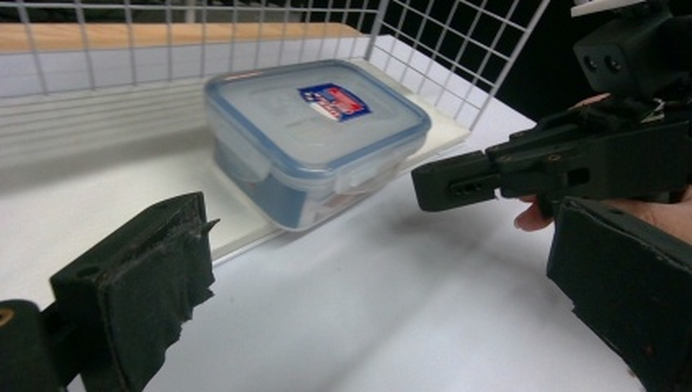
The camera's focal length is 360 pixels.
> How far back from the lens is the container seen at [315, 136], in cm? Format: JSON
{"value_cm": 18.3}
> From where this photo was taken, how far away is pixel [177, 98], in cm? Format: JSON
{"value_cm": 25.6}
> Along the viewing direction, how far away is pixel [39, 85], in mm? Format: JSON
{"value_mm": 224}
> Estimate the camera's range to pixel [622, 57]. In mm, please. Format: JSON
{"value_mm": 148}
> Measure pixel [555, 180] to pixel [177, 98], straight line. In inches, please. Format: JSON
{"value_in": 9.7}
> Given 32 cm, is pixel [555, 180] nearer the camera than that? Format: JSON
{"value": true}
